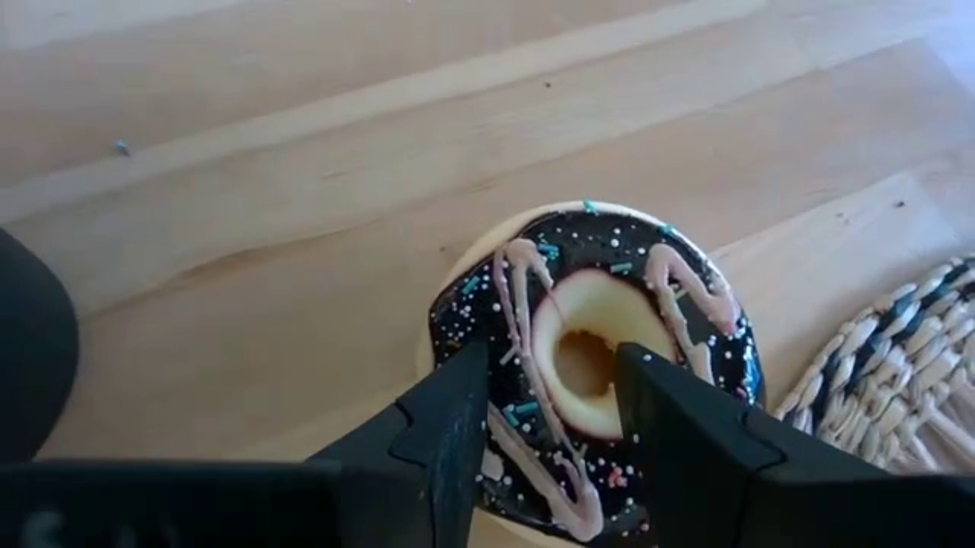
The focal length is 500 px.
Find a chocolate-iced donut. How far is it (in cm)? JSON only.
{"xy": [584, 279], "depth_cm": 11.5}
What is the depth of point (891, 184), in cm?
17.1
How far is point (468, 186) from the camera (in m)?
0.151
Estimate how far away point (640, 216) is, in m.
0.124
